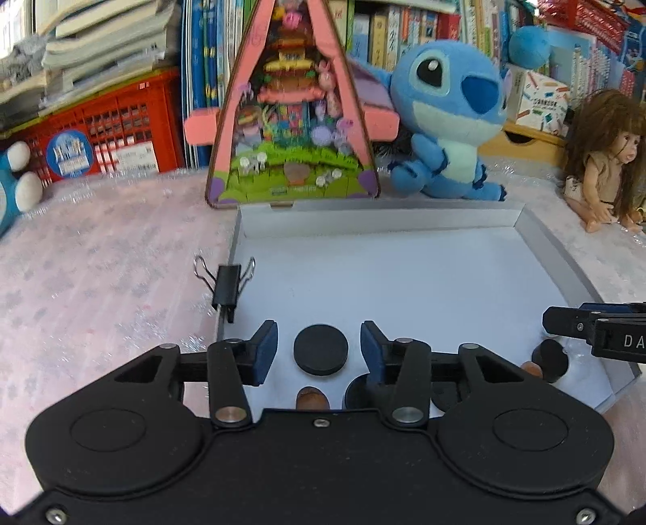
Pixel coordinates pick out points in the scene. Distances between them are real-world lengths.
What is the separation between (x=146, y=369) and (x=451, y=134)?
32.0cm

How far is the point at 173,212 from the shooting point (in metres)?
0.291

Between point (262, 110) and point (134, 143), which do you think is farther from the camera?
point (134, 143)

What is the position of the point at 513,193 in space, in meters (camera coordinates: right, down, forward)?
(0.274, -0.088, 0.361)

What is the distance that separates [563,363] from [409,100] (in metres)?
0.279

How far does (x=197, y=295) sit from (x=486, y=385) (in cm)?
20.1

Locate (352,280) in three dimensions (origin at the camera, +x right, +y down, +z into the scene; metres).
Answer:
(0.024, 0.020, 0.231)

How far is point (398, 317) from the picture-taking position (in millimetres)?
207

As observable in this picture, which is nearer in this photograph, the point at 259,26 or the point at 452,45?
the point at 259,26

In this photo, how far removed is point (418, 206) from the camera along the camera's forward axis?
10.56 inches

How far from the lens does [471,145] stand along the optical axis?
0.952 ft

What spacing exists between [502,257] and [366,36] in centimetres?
33.2

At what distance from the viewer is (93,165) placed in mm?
331

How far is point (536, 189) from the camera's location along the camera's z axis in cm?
38.1

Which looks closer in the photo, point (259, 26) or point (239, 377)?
point (239, 377)

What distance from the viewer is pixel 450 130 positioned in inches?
10.75

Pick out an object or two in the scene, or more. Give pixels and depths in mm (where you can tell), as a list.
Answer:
- shallow grey tray [404, 283]: 232 mm
- black binder clip [226, 285]: 178 mm
- pink triangular toy house [292, 120]: 272 mm
- doll [605, 162]
- flat black disc [320, 350]: 176 mm
- blue plush [448, 120]: 264 mm

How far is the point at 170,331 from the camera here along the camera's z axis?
186 millimetres
